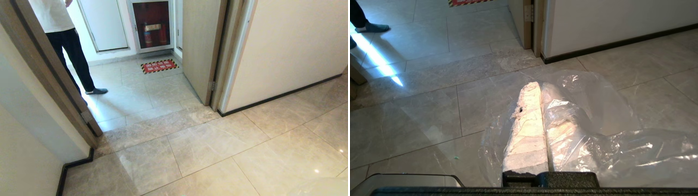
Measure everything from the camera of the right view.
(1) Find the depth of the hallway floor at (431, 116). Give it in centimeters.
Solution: 92.9 cm
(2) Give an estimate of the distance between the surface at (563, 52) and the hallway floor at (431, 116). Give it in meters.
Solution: 0.884 m
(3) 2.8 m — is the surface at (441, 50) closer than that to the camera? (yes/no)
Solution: Yes
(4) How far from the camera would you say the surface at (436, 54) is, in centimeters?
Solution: 128.6 cm
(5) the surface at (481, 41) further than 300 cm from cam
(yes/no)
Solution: No
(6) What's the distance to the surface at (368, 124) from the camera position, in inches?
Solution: 35.7 in
